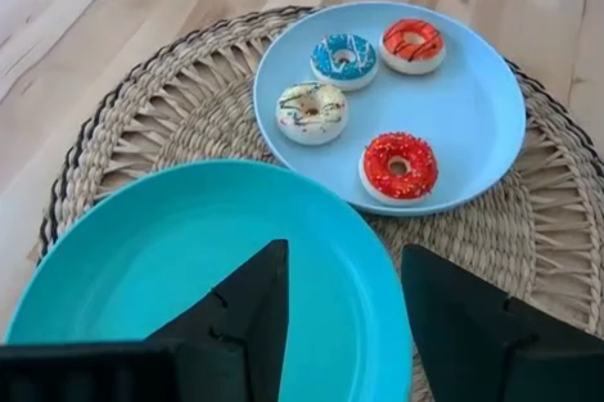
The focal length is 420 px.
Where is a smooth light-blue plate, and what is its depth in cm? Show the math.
Pixel: (477, 107)
Endpoints: (277, 38), (505, 171)
Size in the image = √((505 - 277)² + (171 - 38)²) = 264 px
Real size ≈ 19.0 cm
Distance from the camera = focal length · real size / size in the image = 420 · 19.0 / 264 = 30.2 cm
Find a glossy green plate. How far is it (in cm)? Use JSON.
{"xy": [157, 261], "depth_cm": 24.5}
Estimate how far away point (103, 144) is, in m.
0.290
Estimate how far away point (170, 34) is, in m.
0.349
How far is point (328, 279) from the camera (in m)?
0.244
